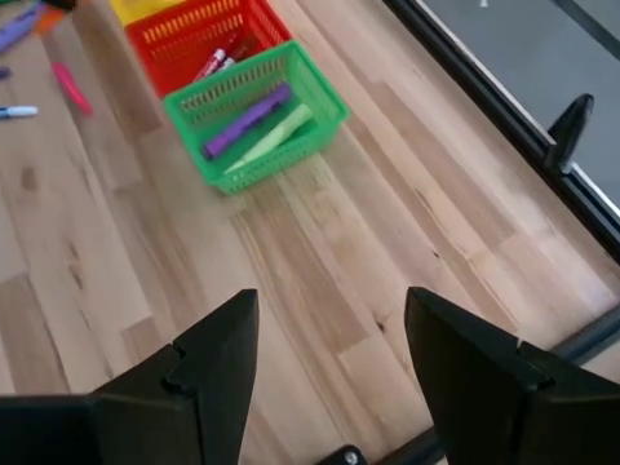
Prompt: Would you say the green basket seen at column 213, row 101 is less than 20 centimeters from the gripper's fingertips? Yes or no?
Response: no

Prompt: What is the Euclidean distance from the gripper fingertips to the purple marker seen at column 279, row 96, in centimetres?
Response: 38.6

